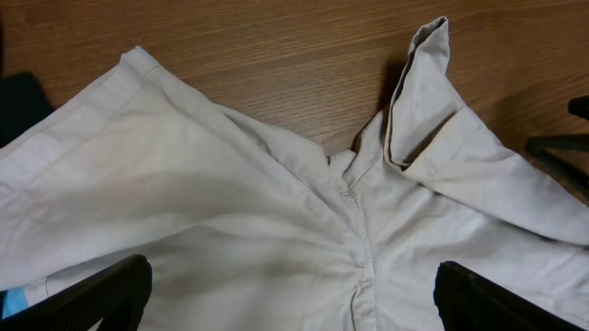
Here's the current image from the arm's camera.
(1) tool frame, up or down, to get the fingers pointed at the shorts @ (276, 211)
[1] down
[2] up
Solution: [1]
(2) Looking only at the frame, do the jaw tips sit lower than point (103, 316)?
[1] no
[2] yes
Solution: [1]
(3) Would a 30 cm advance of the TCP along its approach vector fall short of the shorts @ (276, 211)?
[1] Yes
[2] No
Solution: [2]
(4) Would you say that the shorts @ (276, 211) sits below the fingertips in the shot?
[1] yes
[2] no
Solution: [2]
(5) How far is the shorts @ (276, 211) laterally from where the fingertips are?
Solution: left: 1.8 cm
